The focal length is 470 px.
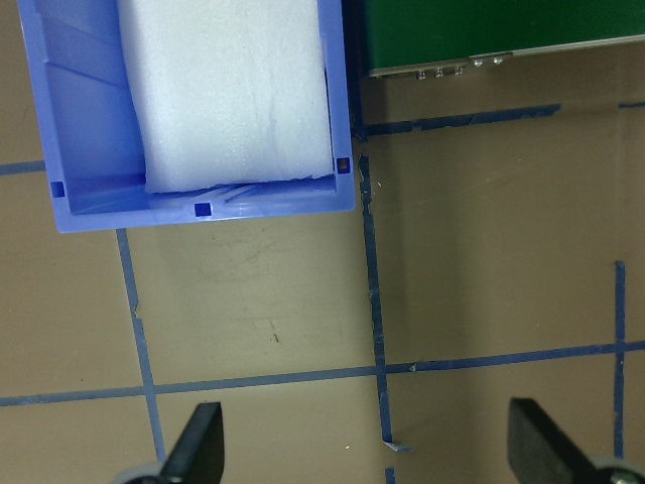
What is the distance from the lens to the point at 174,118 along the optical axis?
40.1 centimetres

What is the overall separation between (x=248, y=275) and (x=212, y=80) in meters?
0.18

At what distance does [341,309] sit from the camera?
1.523 ft

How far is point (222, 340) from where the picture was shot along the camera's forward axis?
18.59 inches

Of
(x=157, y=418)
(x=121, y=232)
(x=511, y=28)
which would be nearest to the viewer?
(x=511, y=28)

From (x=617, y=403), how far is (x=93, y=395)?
54.4 cm

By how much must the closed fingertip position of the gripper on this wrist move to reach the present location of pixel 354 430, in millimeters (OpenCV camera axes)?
(17, 139, 328)

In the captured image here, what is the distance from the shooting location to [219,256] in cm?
45.6

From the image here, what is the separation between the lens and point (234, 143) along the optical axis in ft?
1.33

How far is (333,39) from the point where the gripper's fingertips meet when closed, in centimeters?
22.7

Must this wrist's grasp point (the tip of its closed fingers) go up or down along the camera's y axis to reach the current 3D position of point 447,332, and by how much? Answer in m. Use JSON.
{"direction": "down", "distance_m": 0.033}

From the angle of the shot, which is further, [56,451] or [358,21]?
[56,451]

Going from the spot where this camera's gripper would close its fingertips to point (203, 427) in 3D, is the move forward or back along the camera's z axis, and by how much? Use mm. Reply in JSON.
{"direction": "back", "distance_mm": 32}

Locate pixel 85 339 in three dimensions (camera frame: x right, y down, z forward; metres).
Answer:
(-0.246, 0.100, 0.474)

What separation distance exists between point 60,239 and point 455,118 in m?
0.40

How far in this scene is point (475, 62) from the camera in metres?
0.35

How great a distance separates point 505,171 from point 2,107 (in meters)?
0.48

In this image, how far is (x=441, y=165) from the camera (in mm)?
437

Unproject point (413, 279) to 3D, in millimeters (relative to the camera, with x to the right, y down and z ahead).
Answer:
(85, 38, 457)

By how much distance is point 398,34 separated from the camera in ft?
1.15

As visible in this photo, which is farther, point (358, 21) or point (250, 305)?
point (250, 305)

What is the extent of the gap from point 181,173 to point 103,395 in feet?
0.84

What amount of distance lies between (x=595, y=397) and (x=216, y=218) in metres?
0.43

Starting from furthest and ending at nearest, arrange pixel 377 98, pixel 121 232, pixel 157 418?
1. pixel 157 418
2. pixel 121 232
3. pixel 377 98

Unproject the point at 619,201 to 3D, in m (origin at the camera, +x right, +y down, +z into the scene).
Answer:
(0.277, -0.038, 0.441)

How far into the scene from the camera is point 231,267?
45.8 centimetres
